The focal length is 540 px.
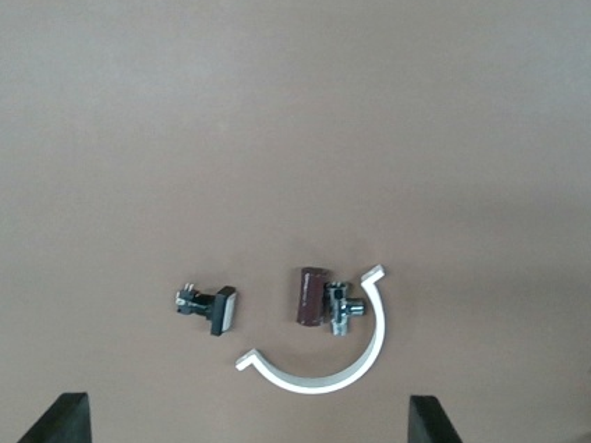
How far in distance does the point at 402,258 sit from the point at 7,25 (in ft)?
1.630

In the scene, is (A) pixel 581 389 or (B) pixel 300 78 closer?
(B) pixel 300 78

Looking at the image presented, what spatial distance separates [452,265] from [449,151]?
0.125 m

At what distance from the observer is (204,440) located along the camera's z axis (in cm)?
64.5

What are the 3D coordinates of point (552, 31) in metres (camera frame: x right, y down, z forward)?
(0.262, -0.194, 0.553)

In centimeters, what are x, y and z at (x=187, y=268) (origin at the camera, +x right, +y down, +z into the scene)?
(-12.3, 5.3, 61.0)

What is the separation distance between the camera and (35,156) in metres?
0.594

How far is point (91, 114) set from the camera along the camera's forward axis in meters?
0.584

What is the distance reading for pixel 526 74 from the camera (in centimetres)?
56.1

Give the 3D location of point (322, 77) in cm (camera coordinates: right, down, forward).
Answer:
(2.8, -15.2, 56.9)

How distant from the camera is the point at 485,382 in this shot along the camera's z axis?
620mm

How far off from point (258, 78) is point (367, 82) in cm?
11.4

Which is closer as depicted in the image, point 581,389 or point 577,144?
point 577,144

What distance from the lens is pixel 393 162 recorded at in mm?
581

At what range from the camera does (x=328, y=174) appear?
586 mm

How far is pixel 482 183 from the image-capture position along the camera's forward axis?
1.909 feet

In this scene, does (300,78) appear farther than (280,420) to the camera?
No

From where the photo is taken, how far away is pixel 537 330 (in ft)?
1.994

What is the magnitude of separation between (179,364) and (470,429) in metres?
0.348

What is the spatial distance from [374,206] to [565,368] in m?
0.287

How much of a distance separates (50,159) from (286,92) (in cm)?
27.2
